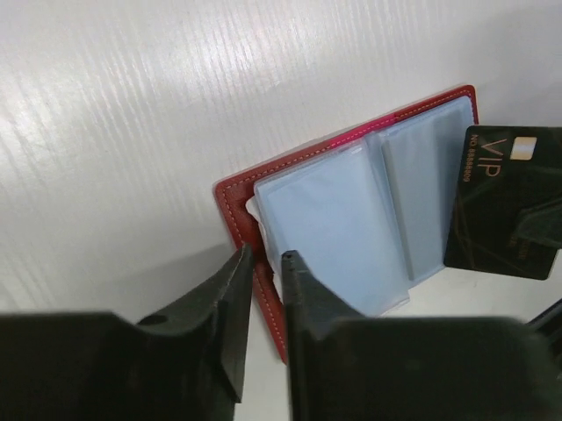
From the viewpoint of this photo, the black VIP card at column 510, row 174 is 17.4 cm away.
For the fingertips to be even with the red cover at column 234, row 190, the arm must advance 2.4 cm.
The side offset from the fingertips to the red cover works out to 1.5 cm left.
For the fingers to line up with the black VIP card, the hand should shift 12.3 cm right.
